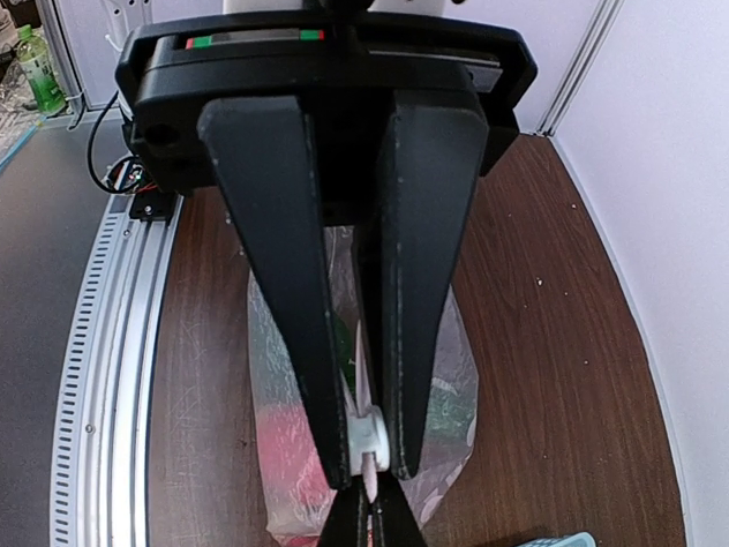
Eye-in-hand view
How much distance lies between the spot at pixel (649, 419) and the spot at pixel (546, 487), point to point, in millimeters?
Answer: I get 216 millimeters.
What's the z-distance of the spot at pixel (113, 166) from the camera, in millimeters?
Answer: 548 millimeters, roughly.
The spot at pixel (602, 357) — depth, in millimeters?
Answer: About 491 millimeters from the camera.
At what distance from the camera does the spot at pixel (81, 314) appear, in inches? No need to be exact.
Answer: The depth is 16 inches.
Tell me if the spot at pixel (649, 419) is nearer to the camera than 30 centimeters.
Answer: no
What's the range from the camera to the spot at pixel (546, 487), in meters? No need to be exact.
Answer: It's roughly 0.39 meters from the lens.
